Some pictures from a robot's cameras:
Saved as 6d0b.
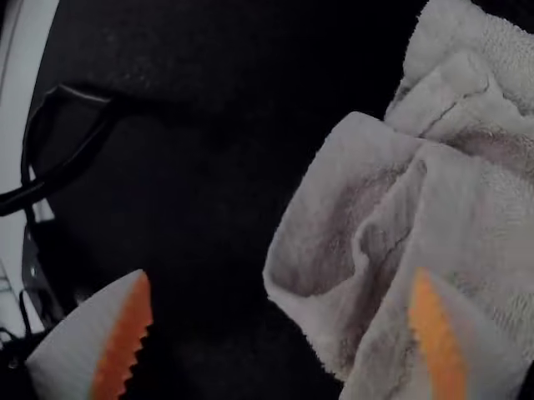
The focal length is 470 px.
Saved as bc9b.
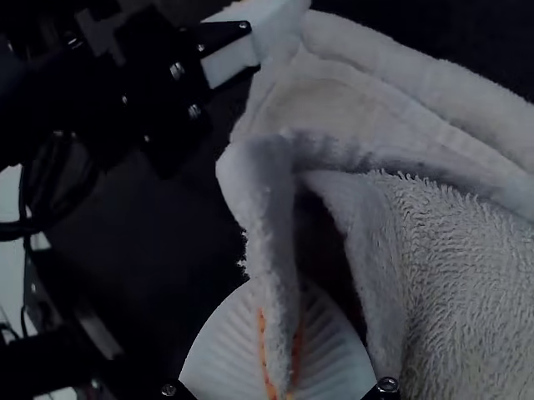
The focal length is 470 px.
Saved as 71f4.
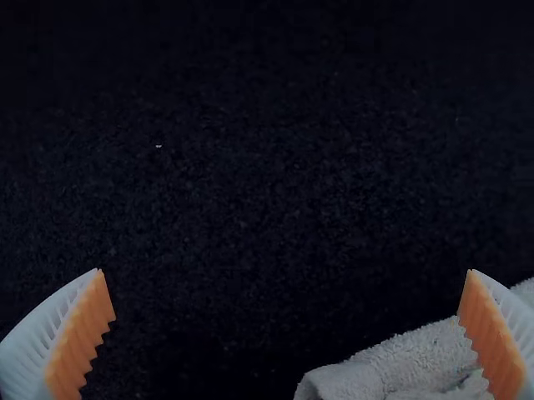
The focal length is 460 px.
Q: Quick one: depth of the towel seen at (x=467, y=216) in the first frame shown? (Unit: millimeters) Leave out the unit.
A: 124
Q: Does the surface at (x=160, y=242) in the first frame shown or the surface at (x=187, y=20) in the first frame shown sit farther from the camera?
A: surface at (x=160, y=242) in the first frame shown
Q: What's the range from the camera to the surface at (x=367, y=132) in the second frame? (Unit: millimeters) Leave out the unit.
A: 206
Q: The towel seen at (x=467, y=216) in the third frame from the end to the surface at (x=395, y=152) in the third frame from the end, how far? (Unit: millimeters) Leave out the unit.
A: 30
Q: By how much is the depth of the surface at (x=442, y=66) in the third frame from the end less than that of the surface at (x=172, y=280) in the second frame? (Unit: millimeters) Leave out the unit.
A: 225
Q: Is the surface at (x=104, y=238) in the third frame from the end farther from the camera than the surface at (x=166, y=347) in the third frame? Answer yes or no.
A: Yes.
